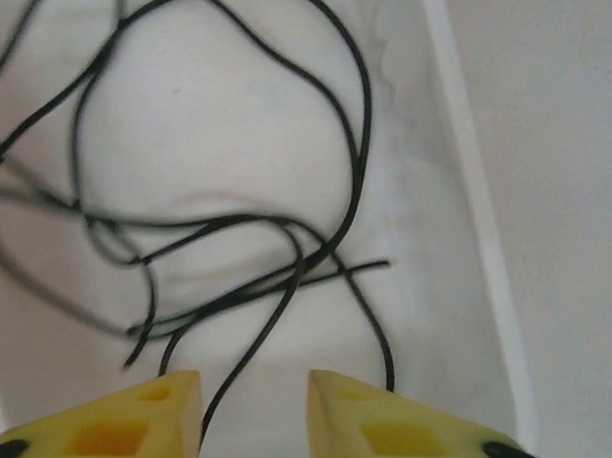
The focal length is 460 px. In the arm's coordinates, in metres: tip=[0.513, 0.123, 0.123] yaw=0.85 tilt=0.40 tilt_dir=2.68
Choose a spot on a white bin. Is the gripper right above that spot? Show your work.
White bin: at (459, 186)
Spot straight below the gripper: (278, 295)
Offset right in the picture ≈ 0.053 m
Offset up in the picture ≈ 0.044 m
Picture right, in the arm's axes = (cos(yaw), sin(yaw)) = (cos(0.85), sin(0.85)) = (0.660, 0.751)
Picture up, in the arm's axes = (-sin(yaw), cos(yaw)) = (-0.751, 0.660)
Move = offset right × picture right + offset up × picture up = 0.053 × (0.660, 0.751) + 0.044 × (-0.751, 0.660) = (0.002, 0.069) m
Goal = tip + move = (0.513, 0.123) + (0.002, 0.069) = (0.515, 0.192) m
Distance to move = √(0.002² + 0.069²) = 0.069 m
Lined up (within 0.02 m)? 0.069 ≥ 0.02, so no
